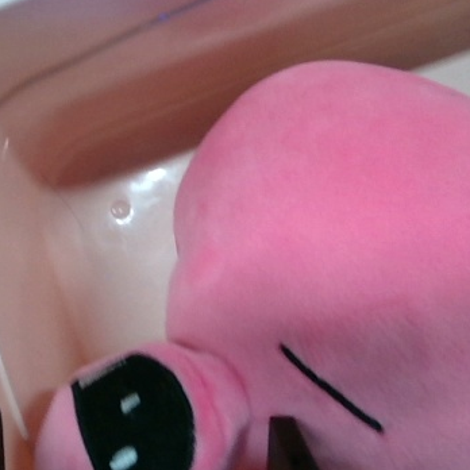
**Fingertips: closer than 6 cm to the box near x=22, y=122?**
no

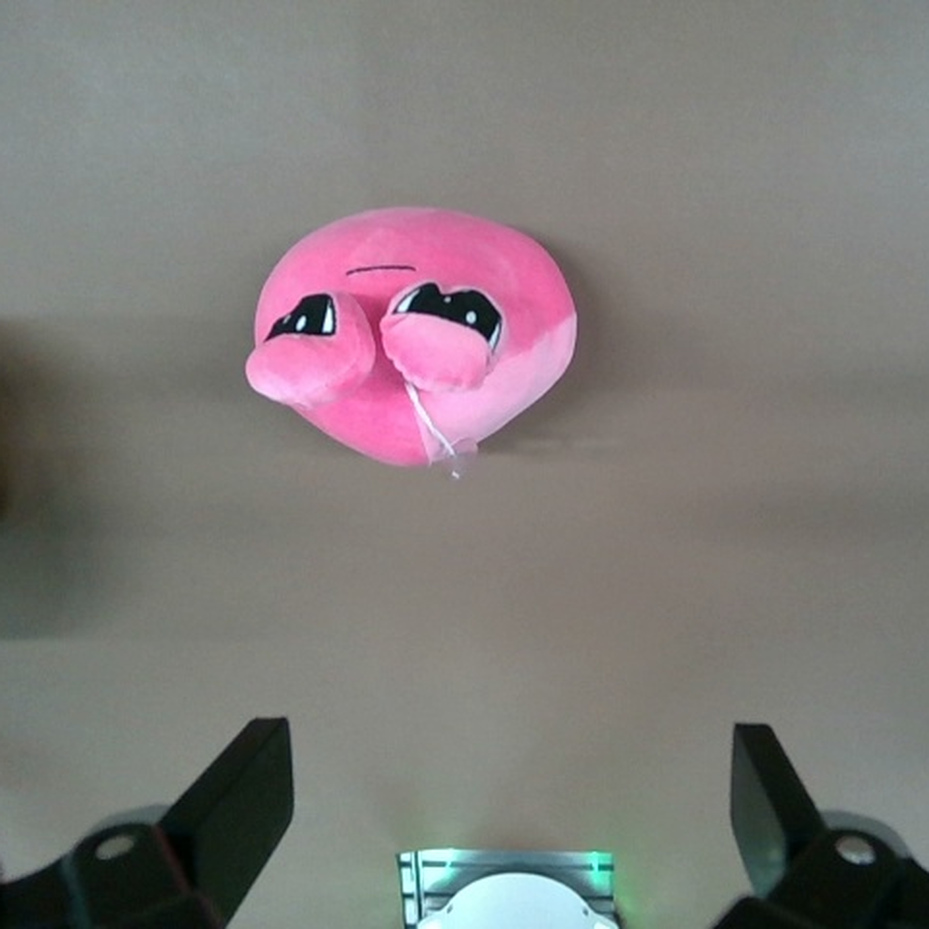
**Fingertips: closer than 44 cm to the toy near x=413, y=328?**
yes

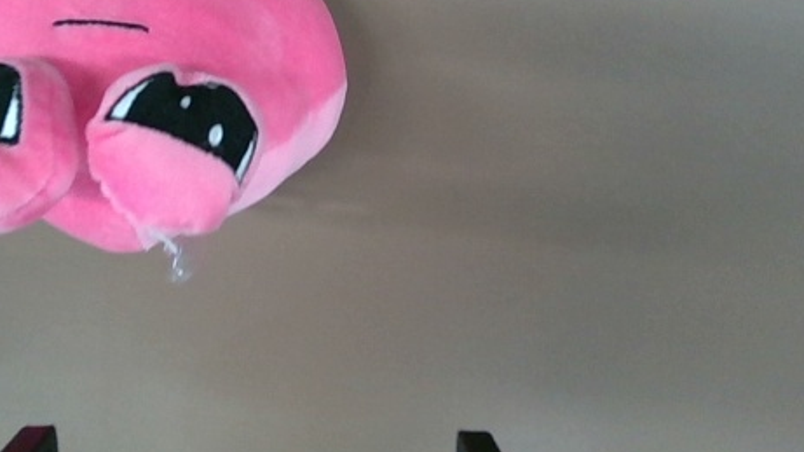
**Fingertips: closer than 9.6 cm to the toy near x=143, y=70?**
no

